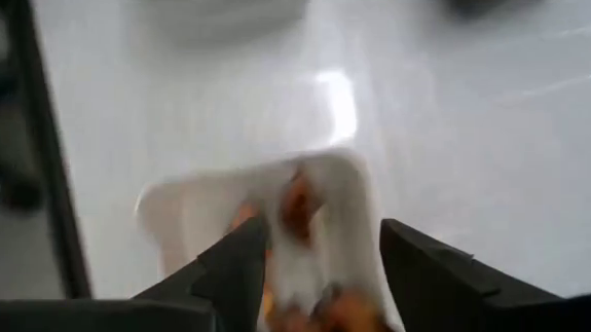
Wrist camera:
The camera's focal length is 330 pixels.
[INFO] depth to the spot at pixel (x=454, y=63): 29.8 centimetres
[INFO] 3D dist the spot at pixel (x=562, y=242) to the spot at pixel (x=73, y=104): 44.9 centimetres
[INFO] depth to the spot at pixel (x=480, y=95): 30.2 centimetres
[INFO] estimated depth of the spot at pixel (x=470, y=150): 30.1 centimetres
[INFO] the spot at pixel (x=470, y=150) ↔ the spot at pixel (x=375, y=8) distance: 15.1 centimetres
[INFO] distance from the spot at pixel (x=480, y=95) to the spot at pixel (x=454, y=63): 3.8 centimetres
